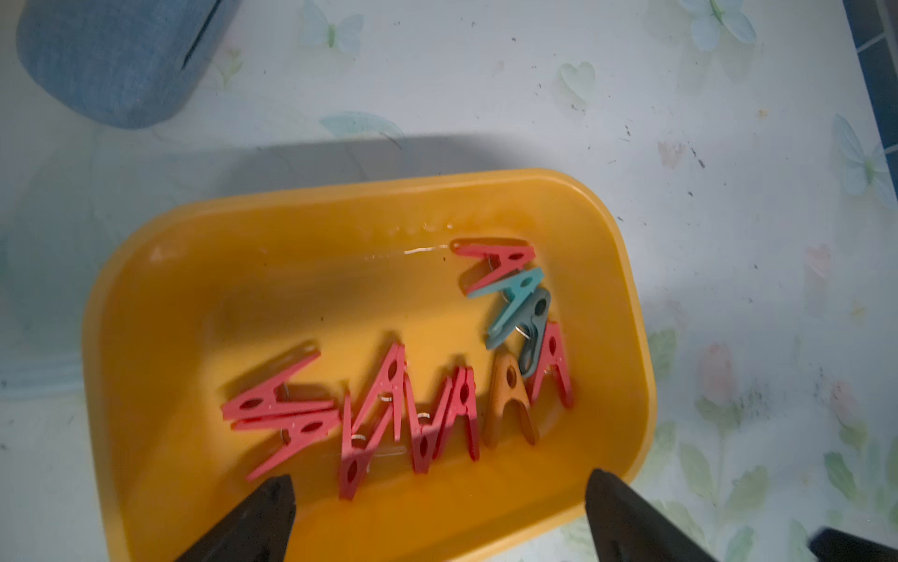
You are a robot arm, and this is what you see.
### For someone facing the camera, would it be right to tell them the red peg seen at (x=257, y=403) is on their left compared to the red A-shaped plastic clothespin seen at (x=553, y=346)?
No

### To slide the red peg until it touches the red A-shaped plastic clothespin, which way, right or left, must the red peg be pushed as seen in the image?
Right

